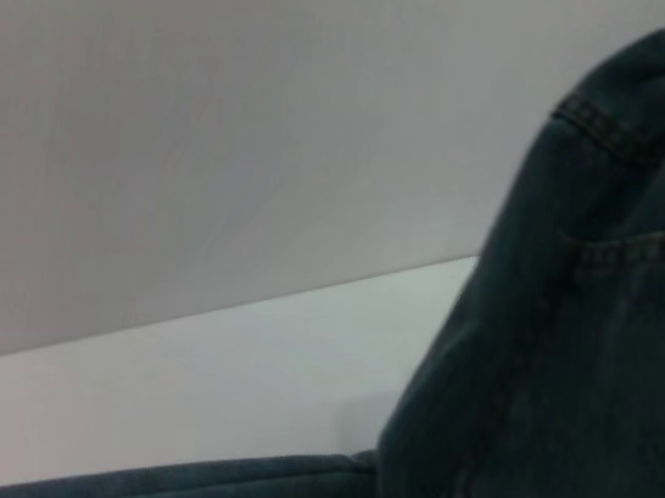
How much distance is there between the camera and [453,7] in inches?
20.98

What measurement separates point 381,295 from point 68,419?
11.18 inches

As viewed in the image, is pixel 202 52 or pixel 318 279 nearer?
pixel 202 52

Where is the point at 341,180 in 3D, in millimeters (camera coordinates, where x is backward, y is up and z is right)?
(-514, 47, 6)

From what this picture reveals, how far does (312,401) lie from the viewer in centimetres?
38.4

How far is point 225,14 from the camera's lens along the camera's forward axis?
388mm

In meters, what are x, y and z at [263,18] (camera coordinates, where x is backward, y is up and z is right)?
(-0.409, 0.128, -0.038)

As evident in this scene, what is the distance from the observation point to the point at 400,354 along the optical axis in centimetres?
46.3

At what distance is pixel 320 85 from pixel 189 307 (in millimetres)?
160

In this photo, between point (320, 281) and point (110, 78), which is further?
point (320, 281)

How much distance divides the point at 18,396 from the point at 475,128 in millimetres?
418

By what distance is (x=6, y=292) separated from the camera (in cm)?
35.5

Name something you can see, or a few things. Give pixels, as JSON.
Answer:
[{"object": "raised denim", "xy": [580, 406]}]

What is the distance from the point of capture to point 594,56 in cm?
72.7

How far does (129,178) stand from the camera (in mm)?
383

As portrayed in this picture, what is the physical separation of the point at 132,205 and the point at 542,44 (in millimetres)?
412

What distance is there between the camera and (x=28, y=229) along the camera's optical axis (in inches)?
13.84
